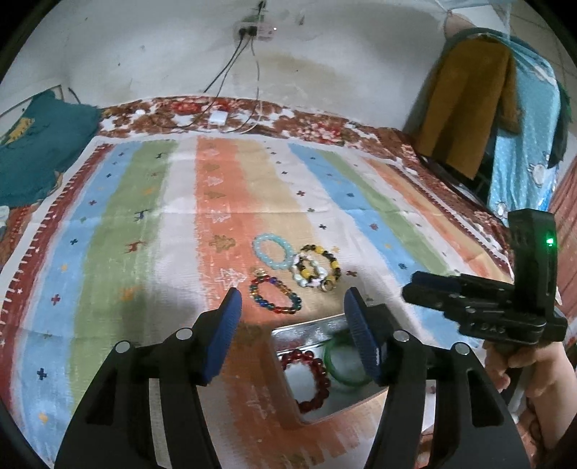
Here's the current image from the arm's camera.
Question: What is the distance between the camera and the spot at <298, 159>?
Answer: Roughly 673 millimeters.

Question: What is the distance between the camera and the metal tin @ <307, 326>?
Answer: Roughly 199 millimeters.

Question: What is the distance between the camera and the floral sheet @ <317, 125>?
Answer: Roughly 960 millimeters.

Question: What is the distance between the camera and the spot at <194, 239>?
Answer: Roughly 324 millimeters.

Question: What is the distance between the camera and the striped cloth @ <144, 234>?
Answer: Roughly 297 millimeters.

Question: What is the distance between the camera and the spot at <157, 150>?
Answer: Roughly 511 millimeters.

